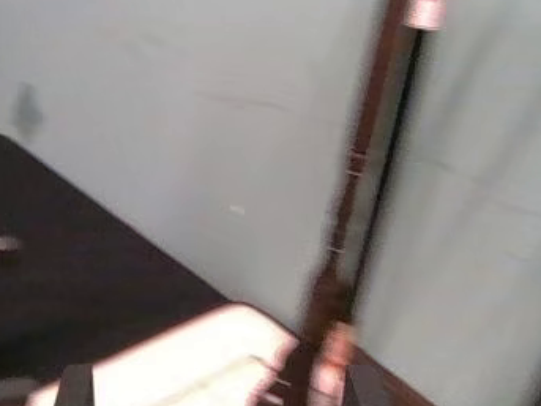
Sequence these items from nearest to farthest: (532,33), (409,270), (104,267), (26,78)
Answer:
(532,33) → (409,270) → (104,267) → (26,78)

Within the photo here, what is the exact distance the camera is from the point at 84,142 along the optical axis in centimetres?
60.6

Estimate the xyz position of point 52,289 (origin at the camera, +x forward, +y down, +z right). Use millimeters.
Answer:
(475, 69, -172)

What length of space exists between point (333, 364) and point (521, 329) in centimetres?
12.7

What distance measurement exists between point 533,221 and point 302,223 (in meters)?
0.16

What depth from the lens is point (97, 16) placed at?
1.792ft

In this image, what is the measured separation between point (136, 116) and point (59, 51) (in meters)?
0.13

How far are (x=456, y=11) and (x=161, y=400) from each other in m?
0.29

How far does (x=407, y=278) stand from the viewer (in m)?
0.41

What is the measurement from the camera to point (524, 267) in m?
0.35

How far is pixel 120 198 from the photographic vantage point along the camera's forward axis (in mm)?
589

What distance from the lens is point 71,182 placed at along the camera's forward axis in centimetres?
63.8

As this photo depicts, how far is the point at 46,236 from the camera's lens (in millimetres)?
539

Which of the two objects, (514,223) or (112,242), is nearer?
(514,223)

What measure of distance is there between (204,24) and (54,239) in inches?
9.15

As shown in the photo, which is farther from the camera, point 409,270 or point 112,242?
point 112,242

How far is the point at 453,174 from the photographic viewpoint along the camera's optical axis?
36.7 centimetres

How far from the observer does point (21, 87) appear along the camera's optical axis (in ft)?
2.18

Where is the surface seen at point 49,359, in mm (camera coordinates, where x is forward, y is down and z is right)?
(410, 107, -150)

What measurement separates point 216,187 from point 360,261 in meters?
0.23

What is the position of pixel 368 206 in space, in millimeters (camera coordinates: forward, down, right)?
(276, 1, 41)

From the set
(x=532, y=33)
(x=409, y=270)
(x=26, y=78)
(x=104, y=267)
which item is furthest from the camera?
(x=26, y=78)

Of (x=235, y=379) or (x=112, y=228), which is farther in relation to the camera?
(x=112, y=228)
